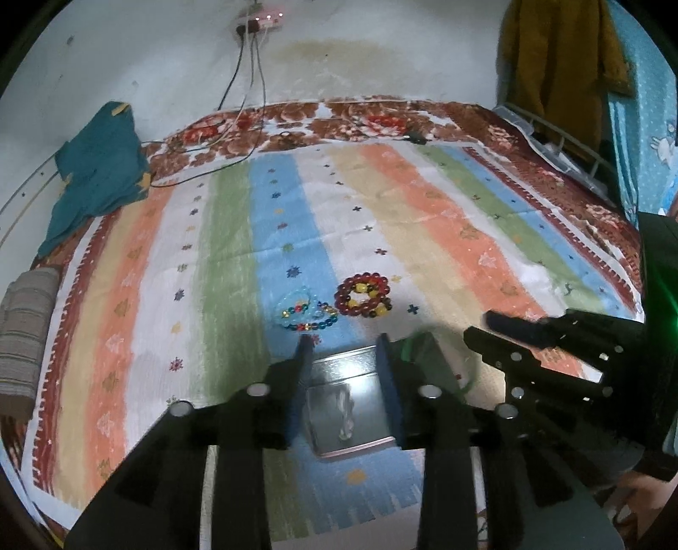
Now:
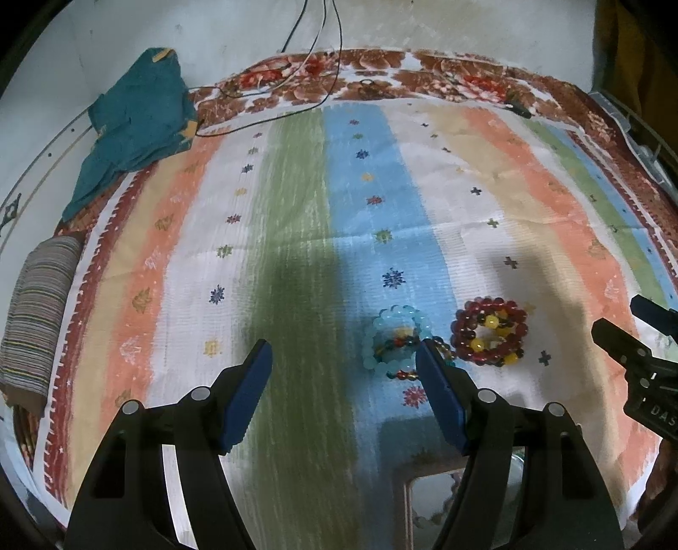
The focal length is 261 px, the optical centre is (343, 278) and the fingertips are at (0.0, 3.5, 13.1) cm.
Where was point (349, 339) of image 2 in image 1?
[266, 310]
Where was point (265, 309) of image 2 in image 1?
[211, 300]
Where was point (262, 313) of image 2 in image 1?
[209, 302]
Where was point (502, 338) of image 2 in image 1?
[370, 297]
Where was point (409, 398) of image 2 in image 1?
[307, 340]
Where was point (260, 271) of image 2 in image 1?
[207, 278]
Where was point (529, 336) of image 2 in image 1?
[393, 294]
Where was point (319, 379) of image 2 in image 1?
[247, 335]
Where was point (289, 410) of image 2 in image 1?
[229, 355]
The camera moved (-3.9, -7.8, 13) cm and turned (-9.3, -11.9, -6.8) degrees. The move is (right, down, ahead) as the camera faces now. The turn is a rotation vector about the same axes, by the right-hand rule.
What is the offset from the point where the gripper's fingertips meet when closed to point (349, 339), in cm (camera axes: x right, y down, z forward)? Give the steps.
Match in image 1: (266, 310)
Lens distortion: small
Without the rotation = (266, 310) rotated by (9.3, 11.9, 6.8) degrees = (322, 261)
Shift in y = 261 - 339 = -78 px
Pixels from centre = 261 - 278 = -17 px
Depth = (focal length * move down - pixels from centre * move ahead) / shift = (261 * (-7.8) - (-17) * 13) / (-78) = (-2035.8 - (-221)) / (-78) = -1814.8 / (-78) = 23.3 cm
Right of the camera ≈ 0.5 cm
Down from the camera ≈ 5.6 cm
From the fingertips = (right, down, depth) - fingertips = (0.5, 5.6, 23.3) - (0.0, 3.5, 13.1) = (0.5, 2.1, 10.2) cm
Between the fingers? no
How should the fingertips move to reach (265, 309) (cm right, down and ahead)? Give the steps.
Match in image 1: (211, 300)
Lens distortion: small
Without the rotation = (211, 300) rotated by (9.3, 11.9, 6.8) degrees = (274, 246)
Shift in y = 246 - 309 = -63 px
Pixels from centre = 246 - 278 = -32 px
Depth = (focal length * move down - pixels from centre * move ahead) / shift = (261 * (-7.8) - (-32) * 13) / (-63) = (-2035.8 - (-416)) / (-63) = -1619.8 / (-63) = 25.7 cm
Right of the camera ≈ -8.0 cm
Down from the camera ≈ 3.1 cm
From the fingertips = (right, down, depth) - fingertips = (-8.0, 3.1, 25.7) - (0.0, 3.5, 13.1) = (-8.0, -0.4, 12.6) cm
Between the fingers? no
